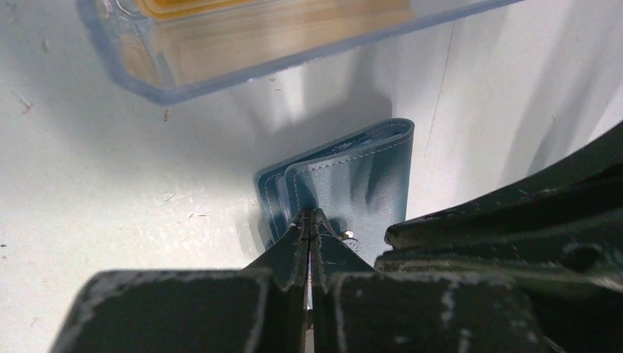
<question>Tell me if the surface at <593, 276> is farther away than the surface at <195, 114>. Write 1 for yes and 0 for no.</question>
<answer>0</answer>
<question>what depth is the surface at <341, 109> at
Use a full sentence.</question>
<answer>Measured from the camera, the surface at <341, 109> is 5.6 inches away.</answer>
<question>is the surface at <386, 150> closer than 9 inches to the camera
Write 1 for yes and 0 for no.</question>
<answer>1</answer>
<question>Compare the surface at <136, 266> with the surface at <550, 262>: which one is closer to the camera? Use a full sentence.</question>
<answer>In the comparison between the surface at <136, 266> and the surface at <550, 262>, the closer to the camera is the surface at <550, 262>.</answer>
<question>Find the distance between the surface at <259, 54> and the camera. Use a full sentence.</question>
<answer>The camera is separated from the surface at <259, 54> by 4.4 inches.</answer>
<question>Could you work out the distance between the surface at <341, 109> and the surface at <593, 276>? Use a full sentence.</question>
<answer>The segment joining the surface at <341, 109> and the surface at <593, 276> has a length of 4.0 inches.</answer>
